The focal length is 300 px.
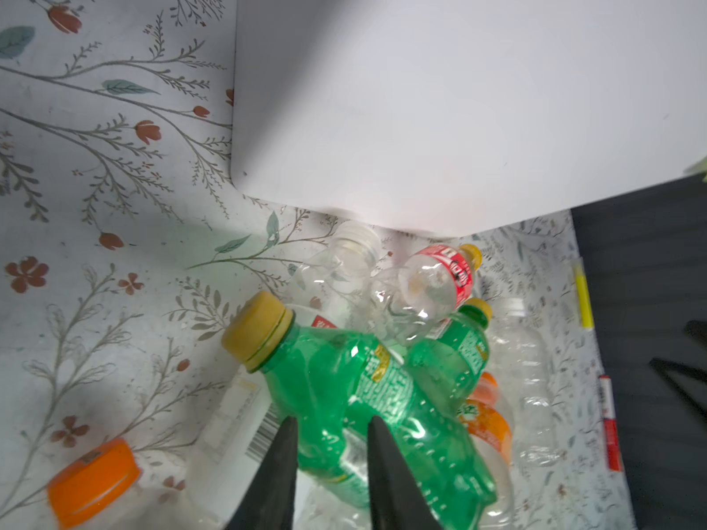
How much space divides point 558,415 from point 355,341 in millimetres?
488

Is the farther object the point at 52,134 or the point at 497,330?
the point at 497,330

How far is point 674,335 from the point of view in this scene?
58.4 centimetres

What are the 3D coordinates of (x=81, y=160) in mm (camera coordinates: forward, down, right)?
(165, -58, -162)

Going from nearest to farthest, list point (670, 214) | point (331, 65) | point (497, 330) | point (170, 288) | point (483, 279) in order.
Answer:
point (331, 65)
point (170, 288)
point (497, 330)
point (483, 279)
point (670, 214)

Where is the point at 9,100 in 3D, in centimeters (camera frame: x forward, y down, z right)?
(14.9, -8.5, -18.9)

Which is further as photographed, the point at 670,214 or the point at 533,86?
the point at 670,214

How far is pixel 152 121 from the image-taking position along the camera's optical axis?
192 millimetres

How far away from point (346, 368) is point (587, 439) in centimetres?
58.8

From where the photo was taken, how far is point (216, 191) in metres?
0.211

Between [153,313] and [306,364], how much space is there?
11.5 cm

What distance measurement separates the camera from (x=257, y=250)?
0.224 m

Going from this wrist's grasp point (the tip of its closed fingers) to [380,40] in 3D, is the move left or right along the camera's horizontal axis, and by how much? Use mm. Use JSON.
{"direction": "right", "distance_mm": 17}

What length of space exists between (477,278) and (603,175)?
207mm

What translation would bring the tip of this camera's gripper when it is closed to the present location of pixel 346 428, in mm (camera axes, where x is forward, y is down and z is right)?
(30, 12, 5)

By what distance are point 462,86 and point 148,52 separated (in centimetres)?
21.4

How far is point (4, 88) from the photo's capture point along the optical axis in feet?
0.487

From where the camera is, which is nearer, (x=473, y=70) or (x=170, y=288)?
(x=473, y=70)

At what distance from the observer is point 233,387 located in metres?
0.159

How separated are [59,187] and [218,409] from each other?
147mm

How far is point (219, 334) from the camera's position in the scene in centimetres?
19.5

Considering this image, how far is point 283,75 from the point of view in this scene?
5.61 inches

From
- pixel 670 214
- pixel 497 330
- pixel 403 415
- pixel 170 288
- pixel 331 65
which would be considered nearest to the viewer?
pixel 331 65

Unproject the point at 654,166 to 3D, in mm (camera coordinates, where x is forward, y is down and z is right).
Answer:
(205, -59, 190)

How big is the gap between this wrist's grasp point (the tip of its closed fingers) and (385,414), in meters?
0.049

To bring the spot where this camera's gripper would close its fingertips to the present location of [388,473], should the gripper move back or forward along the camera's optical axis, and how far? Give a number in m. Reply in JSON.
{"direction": "back", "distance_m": 0.022}

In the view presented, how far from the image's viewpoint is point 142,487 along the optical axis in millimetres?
156
